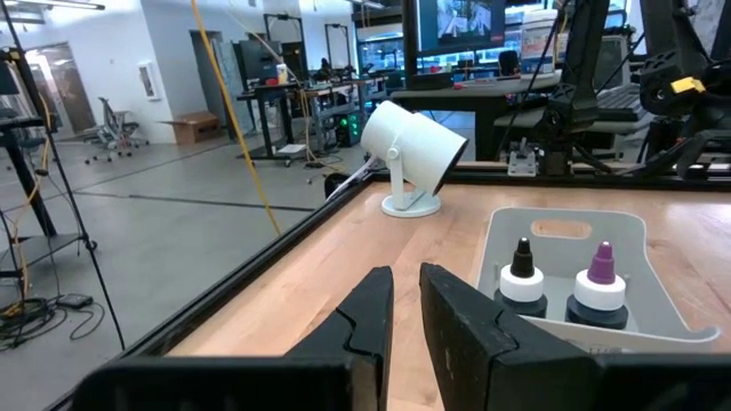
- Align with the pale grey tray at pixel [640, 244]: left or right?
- right
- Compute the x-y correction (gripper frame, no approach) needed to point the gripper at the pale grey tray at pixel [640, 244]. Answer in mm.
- 242 millimeters to the right / 92 millimeters down
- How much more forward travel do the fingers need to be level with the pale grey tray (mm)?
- roughly 213 millimeters
